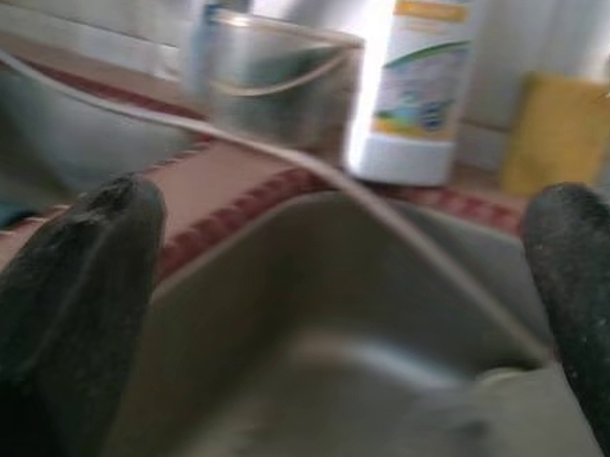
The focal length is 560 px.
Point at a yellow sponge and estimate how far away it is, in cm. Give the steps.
Pixel: (562, 136)
Edge pixels: (514, 125), (604, 152)
Apparent size = sqrt((604 - 514)^2 + (152 - 125)^2) = 94 px
Physical size ≈ 6.2 cm
Depth = focal length * physical size / apparent size = 560 * 6.2 / 94 = 36.9 cm
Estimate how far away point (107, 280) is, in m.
0.074
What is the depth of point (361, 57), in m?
0.400
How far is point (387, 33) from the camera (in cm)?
35.9
